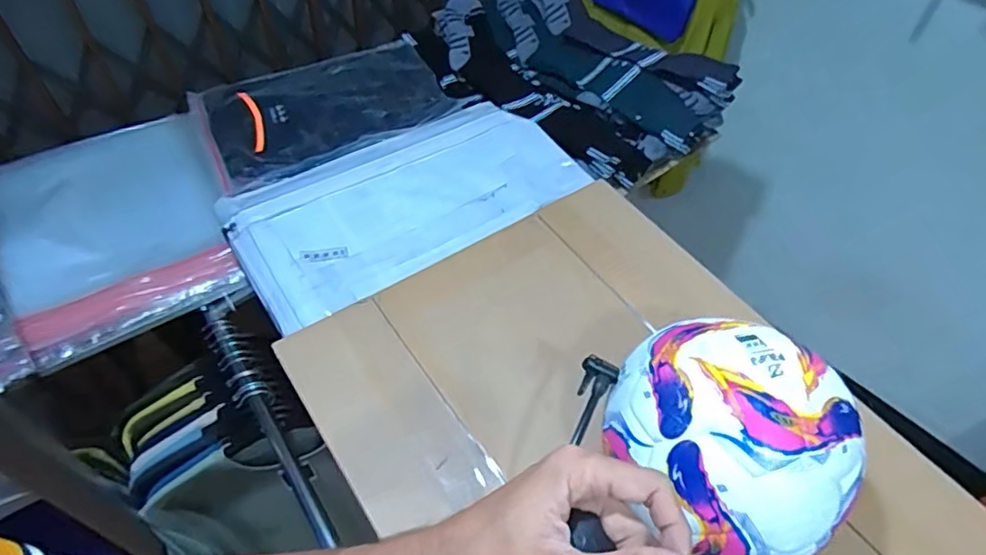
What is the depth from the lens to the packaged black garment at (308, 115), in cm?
98.0
